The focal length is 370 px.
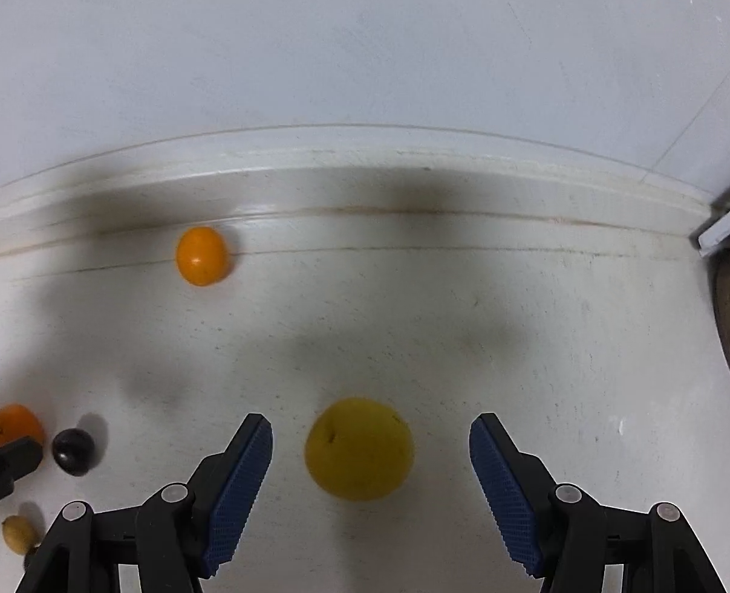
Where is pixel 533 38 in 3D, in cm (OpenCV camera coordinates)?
(8.3, -13.1, 14.0)

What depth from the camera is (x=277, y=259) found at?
226 millimetres

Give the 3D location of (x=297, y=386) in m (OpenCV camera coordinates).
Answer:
(-0.037, 0.048, 0.195)

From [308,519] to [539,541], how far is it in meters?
0.142

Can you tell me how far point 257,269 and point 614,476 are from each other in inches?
10.59

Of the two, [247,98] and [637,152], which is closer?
[247,98]

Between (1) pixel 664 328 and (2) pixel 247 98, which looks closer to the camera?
(2) pixel 247 98

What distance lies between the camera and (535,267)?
9.61 inches

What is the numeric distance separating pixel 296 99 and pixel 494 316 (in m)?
0.172

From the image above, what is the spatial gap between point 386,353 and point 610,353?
0.163 meters

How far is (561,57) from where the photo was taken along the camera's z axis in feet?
0.487

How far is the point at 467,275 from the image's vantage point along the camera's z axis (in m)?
0.235

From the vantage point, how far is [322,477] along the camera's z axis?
145 millimetres

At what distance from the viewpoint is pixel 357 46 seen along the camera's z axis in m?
0.148

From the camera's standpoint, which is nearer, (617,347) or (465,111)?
(465,111)

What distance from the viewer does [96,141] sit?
0.545 ft

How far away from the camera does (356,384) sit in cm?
19.8

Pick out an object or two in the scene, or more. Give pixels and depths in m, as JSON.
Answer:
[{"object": "yellow fruit", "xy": [358, 448], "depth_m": 0.141}, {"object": "white backsplash ledge", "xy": [366, 157], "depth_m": 0.207}, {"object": "small orange", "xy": [202, 257], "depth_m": 0.194}]
